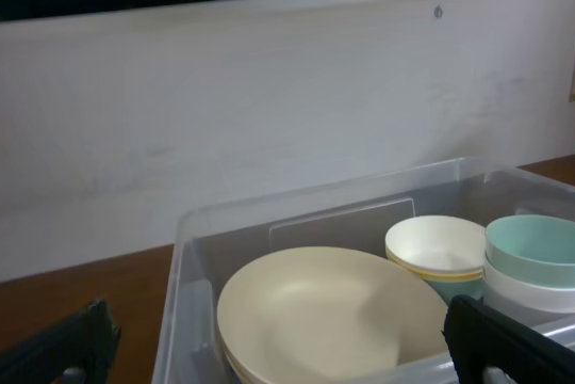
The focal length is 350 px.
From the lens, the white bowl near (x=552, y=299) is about 24.3 cm away.
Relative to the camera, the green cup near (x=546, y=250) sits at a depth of 29.6 cm.
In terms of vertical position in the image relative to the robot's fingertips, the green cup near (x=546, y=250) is further up.
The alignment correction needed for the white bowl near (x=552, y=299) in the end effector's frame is 19.0 cm right and 10.3 cm down.
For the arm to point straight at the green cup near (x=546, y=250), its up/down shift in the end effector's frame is 10.3 cm down.
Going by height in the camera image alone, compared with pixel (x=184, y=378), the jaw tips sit higher.
